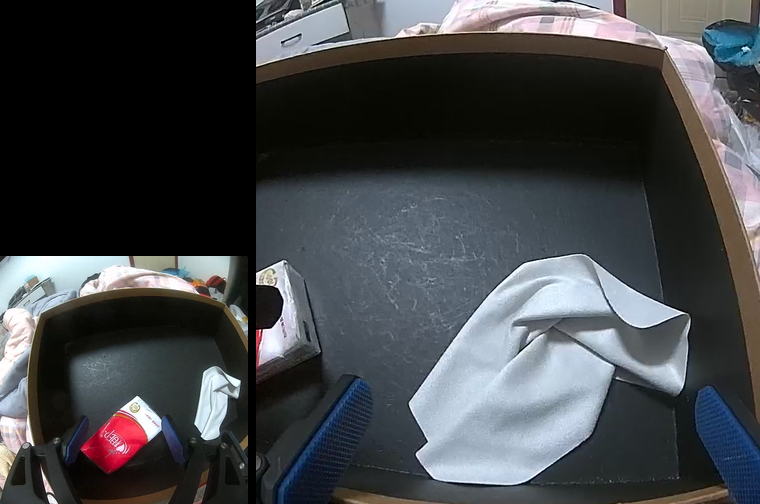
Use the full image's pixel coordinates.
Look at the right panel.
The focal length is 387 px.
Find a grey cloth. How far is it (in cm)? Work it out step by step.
Pixel: (553, 369)
Edges: (495, 287), (584, 441)
Size in pixels = √((584 - 495)² + (441 - 287)²) = 178 px
Actual size ≈ 8.6 cm
Distance = focal length · actual size / size in pixels = 387 · 8.6 / 178 = 18.7 cm
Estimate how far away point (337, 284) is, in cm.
19.7
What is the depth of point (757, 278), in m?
0.115
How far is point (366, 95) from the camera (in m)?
0.223
